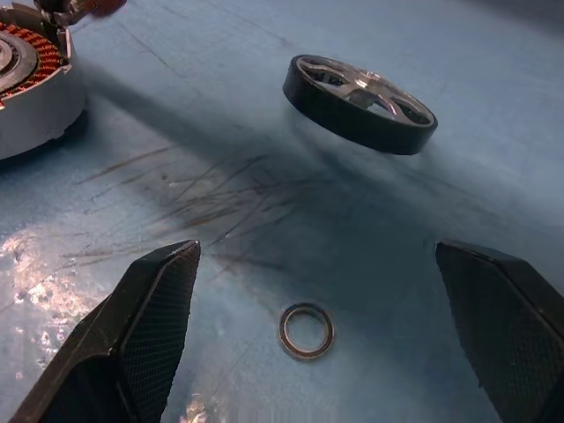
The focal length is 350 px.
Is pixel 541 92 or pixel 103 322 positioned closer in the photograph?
pixel 103 322

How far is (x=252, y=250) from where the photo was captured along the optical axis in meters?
0.143

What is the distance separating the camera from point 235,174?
0.168 m

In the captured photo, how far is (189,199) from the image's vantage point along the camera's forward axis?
154 millimetres

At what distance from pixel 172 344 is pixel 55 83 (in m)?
0.123

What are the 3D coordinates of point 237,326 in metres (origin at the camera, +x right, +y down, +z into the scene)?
(-0.015, 0.041, 0.124)

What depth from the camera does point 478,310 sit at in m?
0.080

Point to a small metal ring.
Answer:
(306, 331)

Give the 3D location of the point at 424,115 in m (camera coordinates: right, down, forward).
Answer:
(0.079, -0.053, 0.188)

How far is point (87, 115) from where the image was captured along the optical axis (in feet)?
0.570

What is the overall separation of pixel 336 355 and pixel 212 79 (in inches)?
6.69

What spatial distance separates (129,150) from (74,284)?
2.74 inches

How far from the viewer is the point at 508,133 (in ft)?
0.770

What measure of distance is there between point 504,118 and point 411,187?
12.3cm

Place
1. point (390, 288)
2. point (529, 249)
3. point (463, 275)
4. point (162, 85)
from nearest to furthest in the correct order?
1. point (463, 275)
2. point (390, 288)
3. point (529, 249)
4. point (162, 85)

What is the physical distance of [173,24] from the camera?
24.2 centimetres

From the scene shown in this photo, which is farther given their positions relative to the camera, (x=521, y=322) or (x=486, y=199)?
(x=486, y=199)

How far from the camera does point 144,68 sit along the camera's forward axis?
0.677 ft
